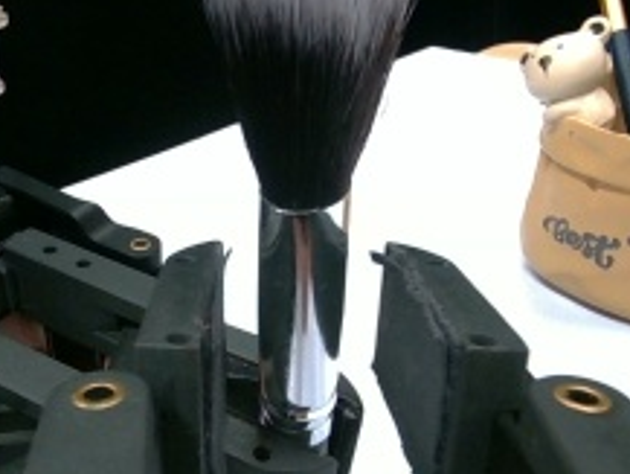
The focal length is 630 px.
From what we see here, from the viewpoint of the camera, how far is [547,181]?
25.8cm

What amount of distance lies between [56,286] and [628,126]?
223 mm

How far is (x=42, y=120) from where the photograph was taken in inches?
39.33

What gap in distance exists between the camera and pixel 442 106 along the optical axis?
1.586 feet

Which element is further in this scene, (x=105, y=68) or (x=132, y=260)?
(x=105, y=68)

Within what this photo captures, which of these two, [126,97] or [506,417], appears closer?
[506,417]

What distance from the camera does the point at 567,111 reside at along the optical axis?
9.47 inches

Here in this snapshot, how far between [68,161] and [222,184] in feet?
2.40

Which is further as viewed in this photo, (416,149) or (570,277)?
(416,149)

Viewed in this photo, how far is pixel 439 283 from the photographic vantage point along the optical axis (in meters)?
0.09

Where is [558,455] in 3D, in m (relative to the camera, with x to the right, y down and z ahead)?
(0.022, 0.020, 0.059)

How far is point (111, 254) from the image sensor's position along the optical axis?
0.15m

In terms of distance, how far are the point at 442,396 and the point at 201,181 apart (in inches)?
14.70

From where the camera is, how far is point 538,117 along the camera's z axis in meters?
0.44

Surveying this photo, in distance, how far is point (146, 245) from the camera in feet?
0.50

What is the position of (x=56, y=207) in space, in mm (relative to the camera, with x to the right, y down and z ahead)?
(-64, -7, 150)

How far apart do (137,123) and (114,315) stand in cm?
102.5

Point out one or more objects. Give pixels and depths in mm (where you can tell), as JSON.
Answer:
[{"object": "black-and-white tuft", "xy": [303, 68]}, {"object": "slim dark brush", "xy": [622, 24]}, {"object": "chrome ferrule", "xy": [300, 318], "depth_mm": 81}]
